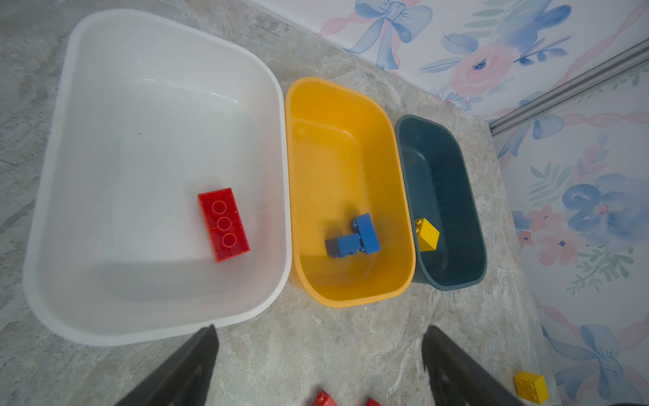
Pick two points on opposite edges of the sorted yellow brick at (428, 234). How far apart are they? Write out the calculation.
Real span ≈ 4.6 cm
Edges: (426, 219), (430, 250)
Apparent span = sqrt((430 - 426)^2 + (250 - 219)^2) = 31 px
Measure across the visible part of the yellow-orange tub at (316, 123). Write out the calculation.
Real span ≈ 24.5 cm
Edges: (346, 87), (355, 305)
Apparent span = sqrt((355 - 346)^2 + (305 - 87)^2) = 218 px
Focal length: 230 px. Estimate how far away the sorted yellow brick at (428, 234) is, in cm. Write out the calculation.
Depth = focal length * real span / apparent span = 230 * 4.6 / 31 = 34.1 cm
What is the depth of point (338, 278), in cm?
29.4
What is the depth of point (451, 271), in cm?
38.2
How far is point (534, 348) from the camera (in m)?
0.485
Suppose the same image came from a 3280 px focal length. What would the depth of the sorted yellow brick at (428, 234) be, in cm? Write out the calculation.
Depth = focal length * real span / apparent span = 3280 * 4.6 / 31 = 486.7 cm
